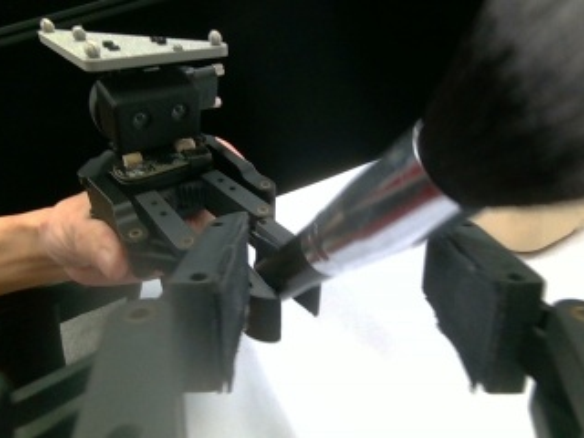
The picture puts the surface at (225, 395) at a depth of 25.6 centimetres.
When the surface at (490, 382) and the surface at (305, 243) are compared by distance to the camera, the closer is the surface at (490, 382).
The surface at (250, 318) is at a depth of 13.9 centimetres.
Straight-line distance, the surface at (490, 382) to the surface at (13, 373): 44.8 centimetres.
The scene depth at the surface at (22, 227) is 27.7 centimetres.
